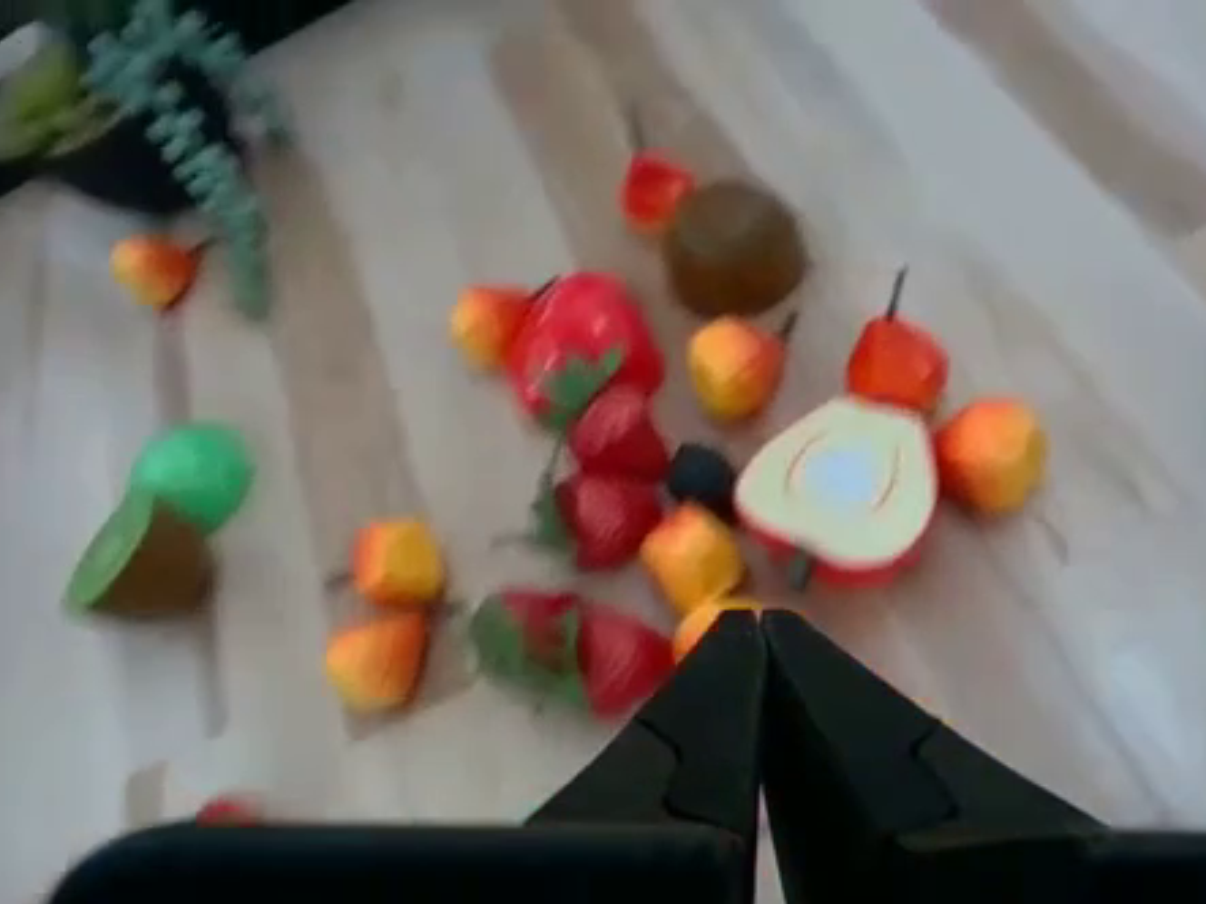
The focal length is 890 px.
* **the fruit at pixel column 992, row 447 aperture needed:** 3.0 centimeters
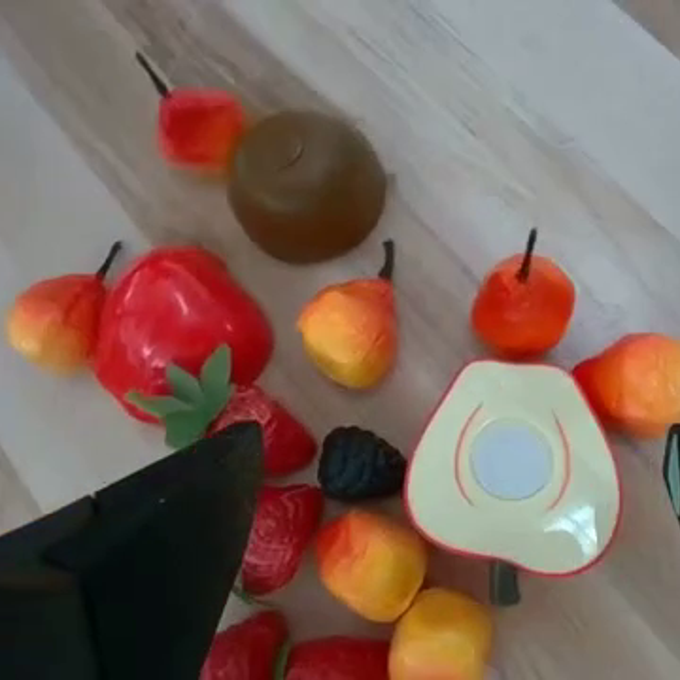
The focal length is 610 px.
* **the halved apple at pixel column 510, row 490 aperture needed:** 5.3 centimeters
